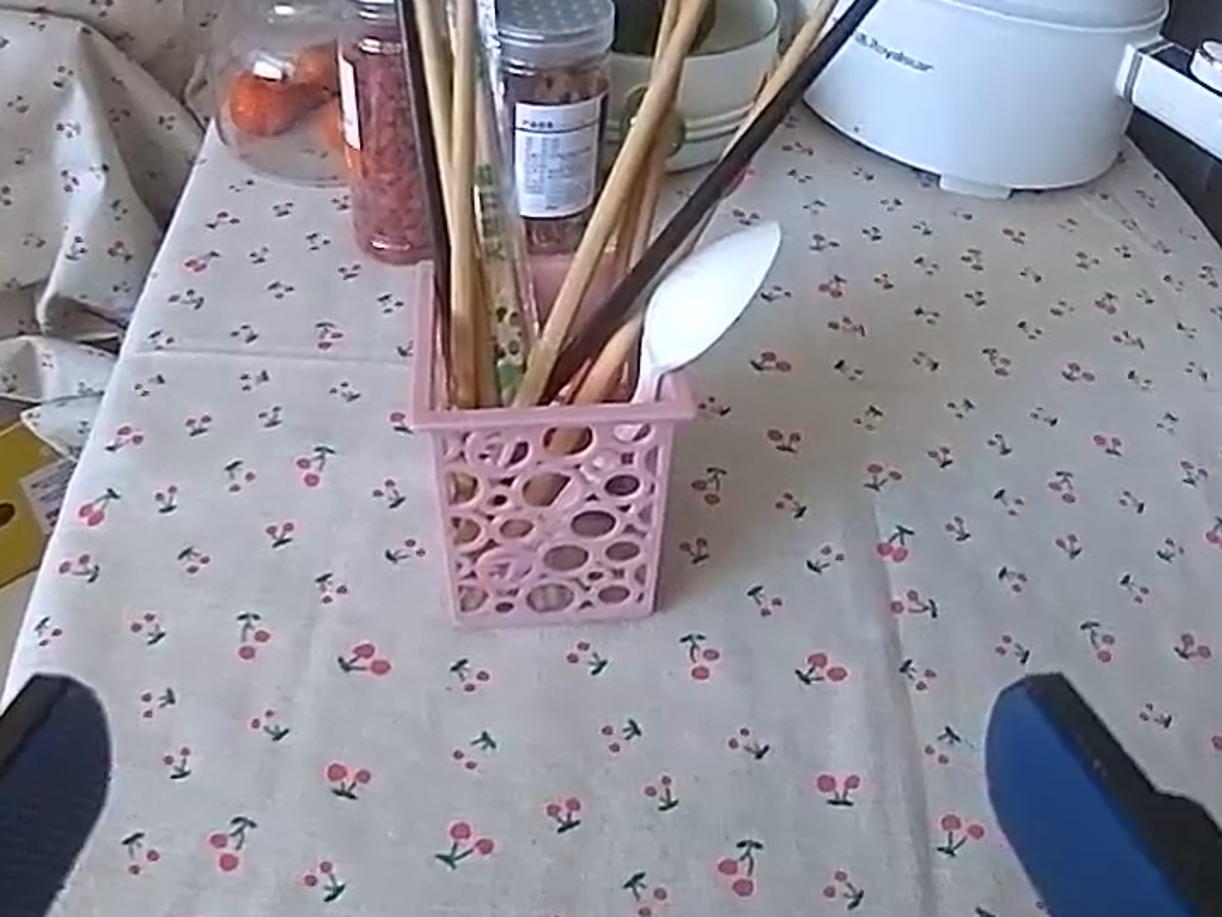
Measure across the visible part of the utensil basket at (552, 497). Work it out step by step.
Actual size ≈ 7.1 cm
Opposite edges: (426, 448), (672, 462)
Size in pixels = √((672 - 426)² + (462 - 448)²) = 246 px
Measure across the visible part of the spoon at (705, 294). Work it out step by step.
Actual size ≈ 5.4 cm
Opposite edges: (639, 361), (776, 224)
Size in pixels = √((776 - 639)² + (361 - 224)²) = 194 px
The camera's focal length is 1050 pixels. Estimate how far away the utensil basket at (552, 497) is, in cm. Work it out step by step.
Depth = focal length · actual size / size in pixels = 1050 · 7.1 / 246 = 30.3 cm
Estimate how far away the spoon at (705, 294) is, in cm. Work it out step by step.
Depth = focal length · actual size / size in pixels = 1050 · 5.4 / 194 = 29.2 cm
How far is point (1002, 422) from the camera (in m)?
0.423
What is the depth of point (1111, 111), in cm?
50.6
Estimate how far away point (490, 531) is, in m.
0.315
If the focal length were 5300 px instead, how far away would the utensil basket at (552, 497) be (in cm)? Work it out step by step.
Depth = focal length · actual size / size in pixels = 5300 · 7.1 / 246 = 153.0 cm
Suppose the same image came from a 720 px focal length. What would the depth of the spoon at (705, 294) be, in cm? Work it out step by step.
Depth = focal length · actual size / size in pixels = 720 · 5.4 / 194 = 20.0 cm
